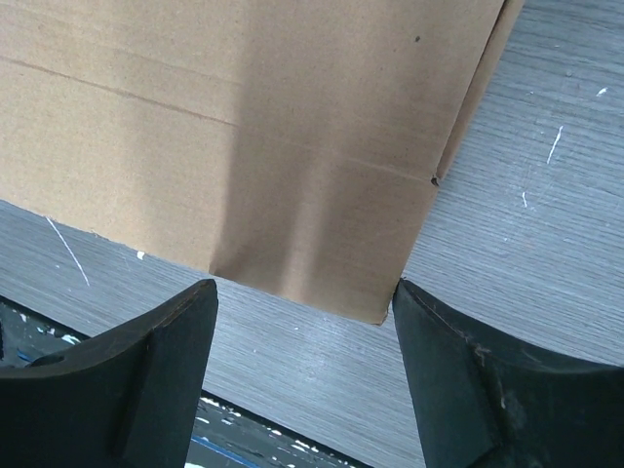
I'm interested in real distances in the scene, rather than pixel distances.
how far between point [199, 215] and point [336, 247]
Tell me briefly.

roughly 5.1 centimeters

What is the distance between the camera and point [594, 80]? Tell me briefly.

The depth is 15.1 centimeters.

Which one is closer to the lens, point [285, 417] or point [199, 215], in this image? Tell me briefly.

Should be point [199, 215].

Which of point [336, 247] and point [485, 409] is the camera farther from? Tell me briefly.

Looks like point [336, 247].

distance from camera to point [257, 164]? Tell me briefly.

The depth is 12.6 centimeters.

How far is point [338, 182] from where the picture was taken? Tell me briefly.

Somewhere near 12.3 centimeters.

